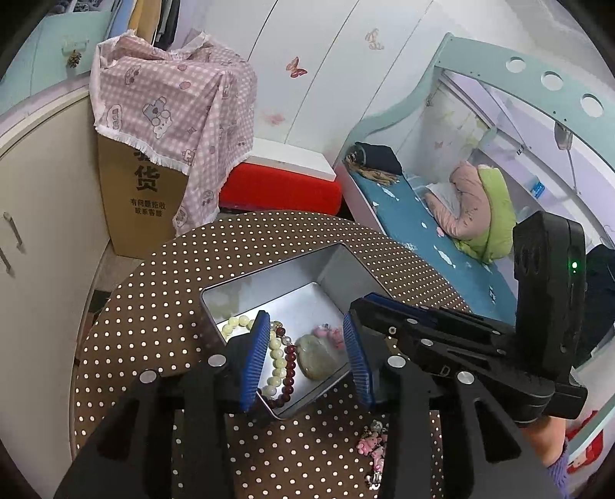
Tell me how far into the scene pixel (278, 103) sits, measured from the camera. Answer: 119 cm
Which has more distance from the camera: pixel (351, 169) or pixel (239, 423)? Answer: Pixel (351, 169)
what is distance between pixel (425, 146) and pixel (305, 446) Answer: 196 cm
What is the depth value of pixel (425, 146)? Answer: 155 cm
How far away does pixel (305, 446) sit from the point where this was shot? Answer: 15 cm
